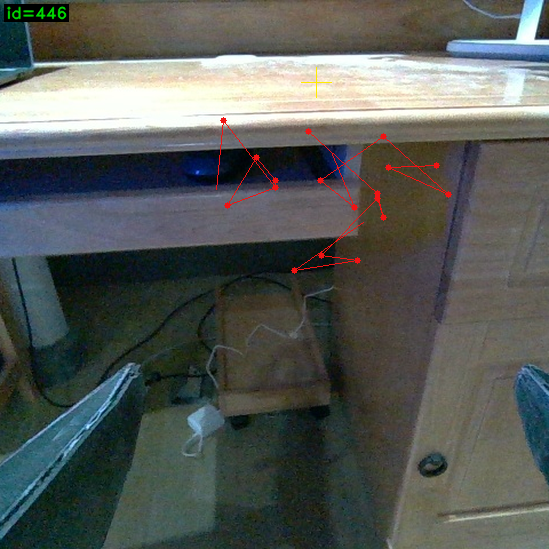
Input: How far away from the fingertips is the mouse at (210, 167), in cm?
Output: 30.0 cm from the fingertips.
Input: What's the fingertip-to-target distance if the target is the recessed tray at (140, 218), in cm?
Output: approx 30.4 cm
